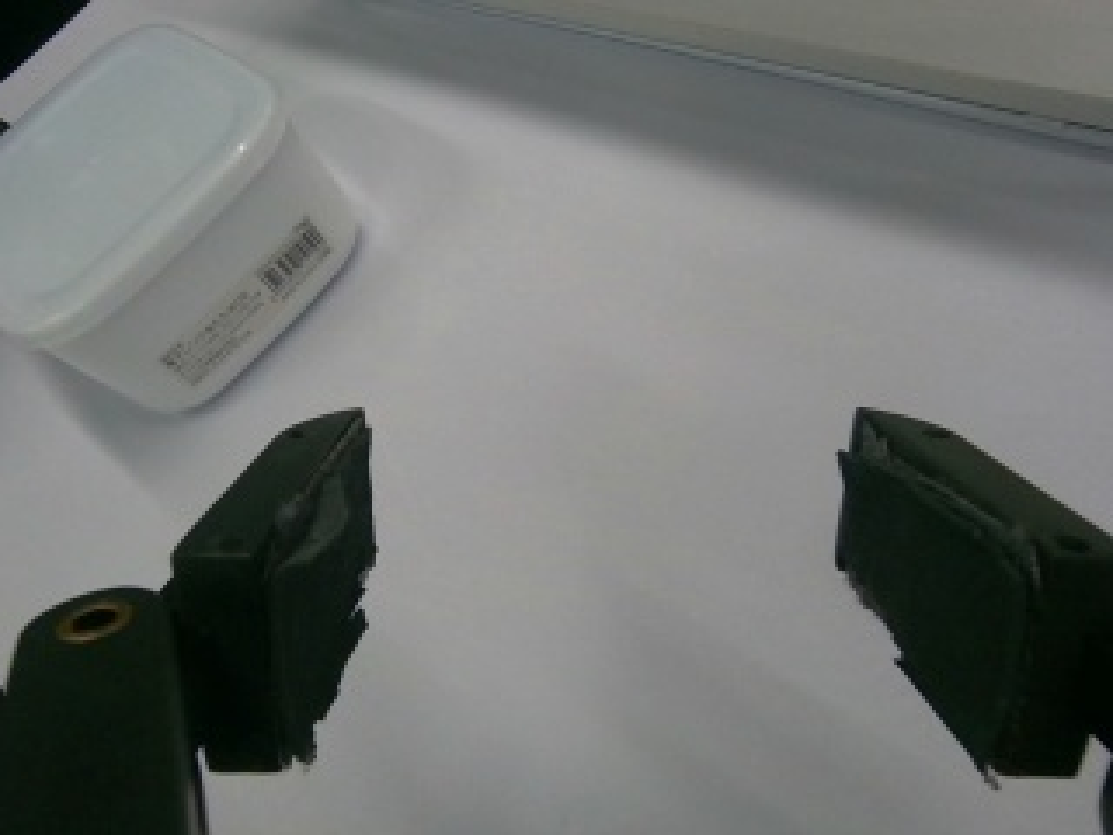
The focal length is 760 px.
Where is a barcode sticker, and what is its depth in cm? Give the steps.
Pixel: (238, 318)
Edges: (176, 375), (322, 236)
Span in pixels = sqrt((322 - 176)^2 + (375 - 236)^2) = 202 px
Actual span ≈ 6.9 cm
Depth = focal length * actual span / span in pixels = 760 * 6.9 / 202 = 26.0 cm
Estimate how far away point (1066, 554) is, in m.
0.066
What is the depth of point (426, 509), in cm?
22.1
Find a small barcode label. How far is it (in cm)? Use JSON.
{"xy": [290, 269], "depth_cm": 26.1}
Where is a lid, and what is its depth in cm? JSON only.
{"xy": [133, 151], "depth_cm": 24.1}
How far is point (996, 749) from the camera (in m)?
0.072
